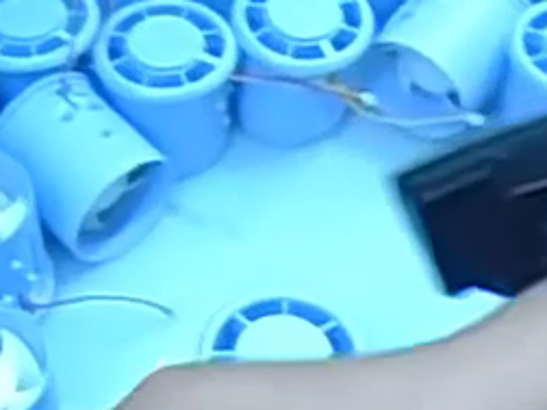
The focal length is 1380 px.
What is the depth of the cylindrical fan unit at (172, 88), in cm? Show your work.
Endpoints: (173, 0), (174, 178)
True span ~ 7.5 cm
Apparent span = sqrt((174 - 173)**2 + (178 - 0)**2) = 178 px
Depth = focal length * true span / apparent span = 1380 * 7.5 / 178 = 58.1 cm
